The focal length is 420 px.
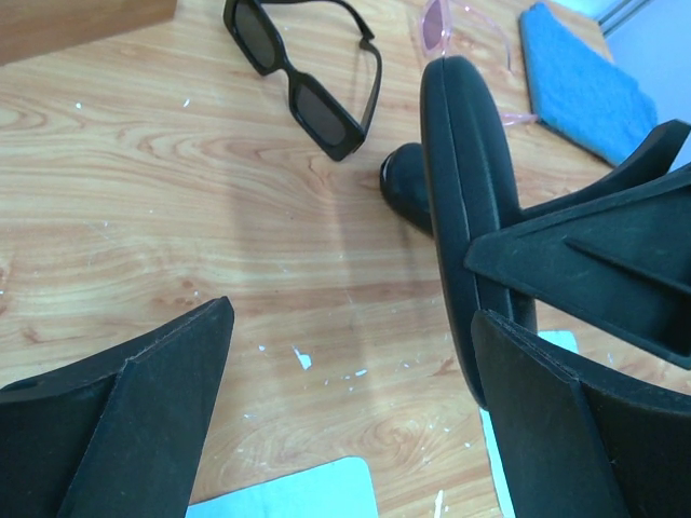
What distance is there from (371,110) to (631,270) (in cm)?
23.5

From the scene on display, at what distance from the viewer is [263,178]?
298mm

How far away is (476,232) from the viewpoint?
164mm

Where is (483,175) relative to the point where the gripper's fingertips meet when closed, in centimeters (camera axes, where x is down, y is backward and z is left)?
(-5.3, -1.5, -5.2)

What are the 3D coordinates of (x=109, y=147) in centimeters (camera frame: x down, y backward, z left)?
(-7.0, -25.4, 14.7)

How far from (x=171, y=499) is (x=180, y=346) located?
3.8cm

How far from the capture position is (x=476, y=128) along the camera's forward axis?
0.167m

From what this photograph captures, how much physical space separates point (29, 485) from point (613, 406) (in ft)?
0.302

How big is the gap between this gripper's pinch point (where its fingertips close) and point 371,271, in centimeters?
16.9

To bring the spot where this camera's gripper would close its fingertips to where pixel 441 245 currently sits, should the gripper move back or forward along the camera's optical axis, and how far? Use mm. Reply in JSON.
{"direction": "forward", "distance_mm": 24}

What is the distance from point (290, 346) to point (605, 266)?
0.601ft

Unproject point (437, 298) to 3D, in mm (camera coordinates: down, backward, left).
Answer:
(28, -339, -69)

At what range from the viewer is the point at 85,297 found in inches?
8.75

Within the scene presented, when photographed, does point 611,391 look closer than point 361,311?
Yes

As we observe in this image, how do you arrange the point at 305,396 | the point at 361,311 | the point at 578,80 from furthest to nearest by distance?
the point at 578,80, the point at 361,311, the point at 305,396

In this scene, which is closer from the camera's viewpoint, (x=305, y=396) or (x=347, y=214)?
(x=305, y=396)

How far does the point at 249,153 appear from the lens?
0.982 ft

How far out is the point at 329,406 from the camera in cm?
26.7

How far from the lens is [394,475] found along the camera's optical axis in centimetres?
27.3

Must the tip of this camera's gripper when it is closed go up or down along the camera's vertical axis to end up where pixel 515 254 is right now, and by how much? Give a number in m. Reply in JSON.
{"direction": "up", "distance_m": 0.022}

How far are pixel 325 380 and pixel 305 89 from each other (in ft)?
0.669

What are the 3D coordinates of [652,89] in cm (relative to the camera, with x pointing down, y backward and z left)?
(-28.5, -68.2, -49.2)

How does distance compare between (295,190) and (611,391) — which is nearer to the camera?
(611,391)

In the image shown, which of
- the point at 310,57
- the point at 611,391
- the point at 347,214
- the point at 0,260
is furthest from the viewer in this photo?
the point at 310,57

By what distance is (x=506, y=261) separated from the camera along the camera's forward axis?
6.18 inches

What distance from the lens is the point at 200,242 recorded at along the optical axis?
0.859 ft

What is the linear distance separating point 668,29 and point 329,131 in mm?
686
